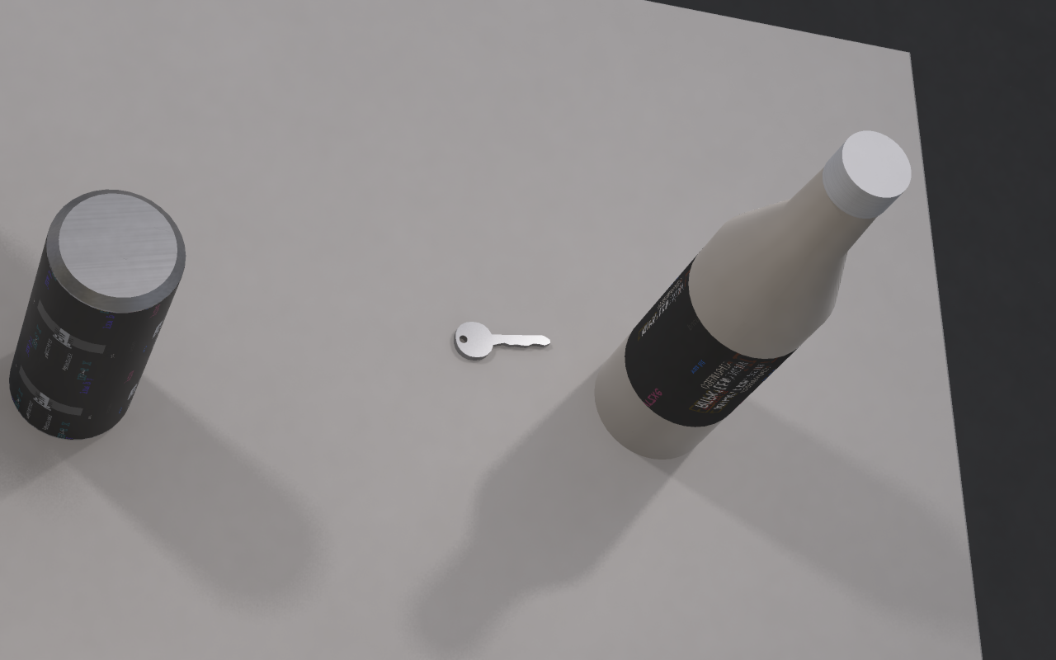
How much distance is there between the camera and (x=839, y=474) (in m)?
1.005

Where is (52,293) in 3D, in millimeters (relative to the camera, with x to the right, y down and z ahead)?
(-182, -14, 779)

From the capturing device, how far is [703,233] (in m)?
1.042

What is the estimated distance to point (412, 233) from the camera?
984mm

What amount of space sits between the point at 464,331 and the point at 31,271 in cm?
20.1

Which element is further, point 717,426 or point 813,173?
point 813,173

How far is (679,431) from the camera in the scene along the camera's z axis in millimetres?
945

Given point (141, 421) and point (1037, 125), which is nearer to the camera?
point (141, 421)

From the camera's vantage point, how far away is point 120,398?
0.854 metres

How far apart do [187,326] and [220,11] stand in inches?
6.87

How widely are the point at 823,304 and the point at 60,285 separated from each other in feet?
1.024

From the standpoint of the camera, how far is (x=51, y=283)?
775 millimetres

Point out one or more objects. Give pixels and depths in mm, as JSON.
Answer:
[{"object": "key", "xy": [486, 341], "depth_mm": 967}, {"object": "can", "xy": [95, 313], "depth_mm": 772}]

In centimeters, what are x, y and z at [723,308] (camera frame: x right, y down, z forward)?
(8.3, -0.9, 85.9)

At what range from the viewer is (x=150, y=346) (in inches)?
32.44

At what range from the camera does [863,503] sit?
1002 millimetres

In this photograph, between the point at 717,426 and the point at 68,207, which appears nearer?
the point at 68,207

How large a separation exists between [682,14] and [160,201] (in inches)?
12.52
